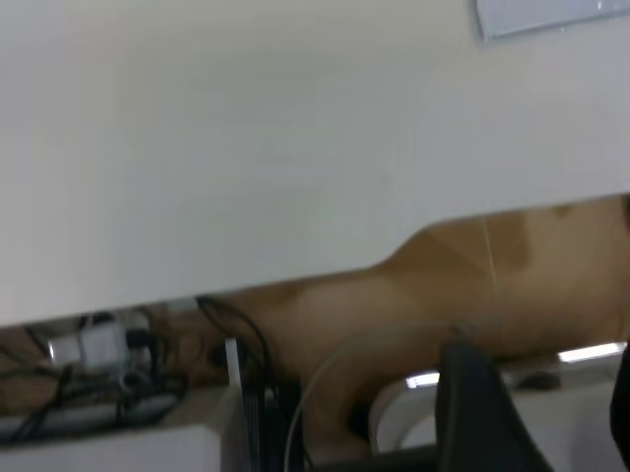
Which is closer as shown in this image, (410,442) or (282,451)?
(410,442)

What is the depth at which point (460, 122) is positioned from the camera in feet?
1.470

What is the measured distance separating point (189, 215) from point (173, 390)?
2.703 ft

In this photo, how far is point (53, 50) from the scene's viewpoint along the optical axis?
43.9 centimetres

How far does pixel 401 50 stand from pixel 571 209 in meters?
1.007

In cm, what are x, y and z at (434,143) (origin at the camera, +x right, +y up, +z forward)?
(8.3, 7.4, 44.6)

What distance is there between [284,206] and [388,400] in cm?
57.8

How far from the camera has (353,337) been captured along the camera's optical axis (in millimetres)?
1292

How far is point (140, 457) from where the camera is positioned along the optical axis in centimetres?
83.8

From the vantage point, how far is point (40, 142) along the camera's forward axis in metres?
0.433

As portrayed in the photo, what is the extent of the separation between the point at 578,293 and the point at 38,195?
1.173 m

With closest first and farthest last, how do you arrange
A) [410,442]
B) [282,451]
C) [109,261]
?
1. [109,261]
2. [410,442]
3. [282,451]

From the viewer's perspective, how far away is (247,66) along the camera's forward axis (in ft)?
1.459

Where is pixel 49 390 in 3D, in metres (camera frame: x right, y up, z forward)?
(-0.551, -0.300, 1.233)

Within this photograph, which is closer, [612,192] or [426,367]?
[612,192]

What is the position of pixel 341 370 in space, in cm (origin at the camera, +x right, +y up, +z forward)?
(4.1, -27.2, 128.6)

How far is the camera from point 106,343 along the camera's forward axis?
1.123 metres

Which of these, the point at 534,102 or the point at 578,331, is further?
the point at 578,331

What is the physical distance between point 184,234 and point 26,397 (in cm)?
99.7

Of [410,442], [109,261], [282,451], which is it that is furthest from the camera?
[282,451]

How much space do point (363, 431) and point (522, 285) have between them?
0.462 metres

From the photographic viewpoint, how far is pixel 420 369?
4.238 feet

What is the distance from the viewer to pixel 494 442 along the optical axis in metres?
0.085
